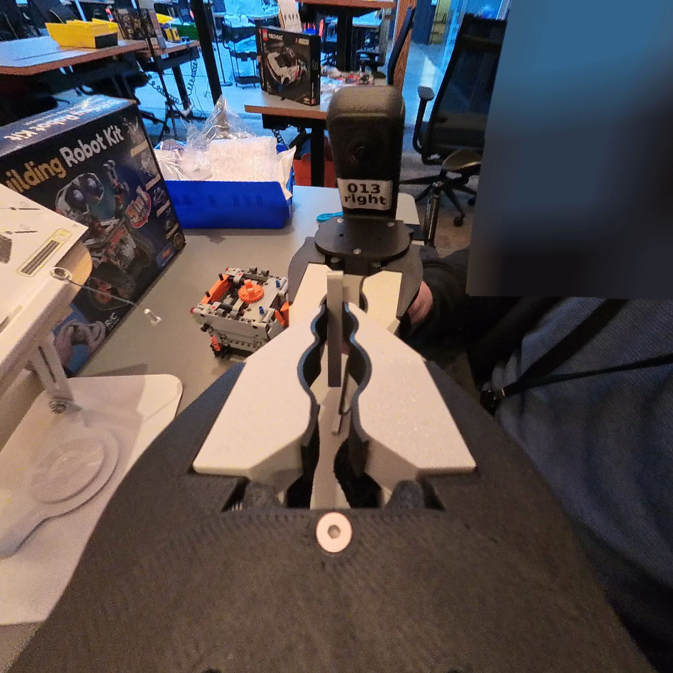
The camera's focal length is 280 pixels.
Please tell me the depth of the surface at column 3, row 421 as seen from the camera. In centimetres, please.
Depth: 32.5 centimetres.
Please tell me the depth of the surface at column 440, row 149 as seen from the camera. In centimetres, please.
Depth: 179.8 centimetres.
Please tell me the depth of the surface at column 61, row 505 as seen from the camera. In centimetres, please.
Depth: 26.9 centimetres.
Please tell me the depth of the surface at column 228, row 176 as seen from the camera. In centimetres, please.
Depth: 55.4 centimetres.
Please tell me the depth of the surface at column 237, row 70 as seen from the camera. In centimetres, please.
Depth: 447.2 centimetres.
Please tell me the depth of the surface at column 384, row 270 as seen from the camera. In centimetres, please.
Depth: 19.8 centimetres.
